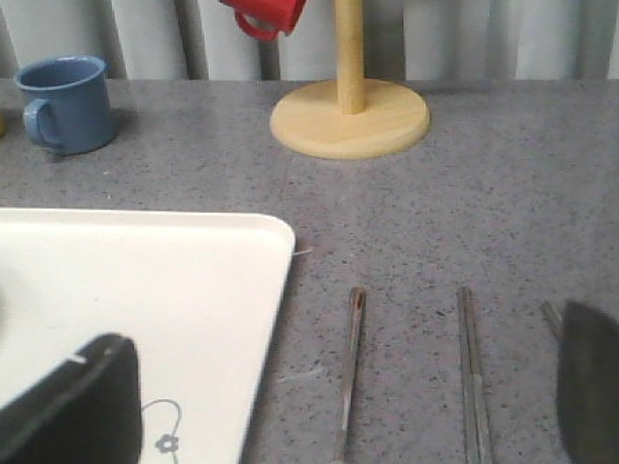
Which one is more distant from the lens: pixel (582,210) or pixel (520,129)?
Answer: pixel (520,129)
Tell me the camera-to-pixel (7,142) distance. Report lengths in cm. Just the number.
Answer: 64.1
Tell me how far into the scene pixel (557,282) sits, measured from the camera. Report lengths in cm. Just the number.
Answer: 43.2
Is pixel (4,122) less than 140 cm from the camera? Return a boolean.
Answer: true
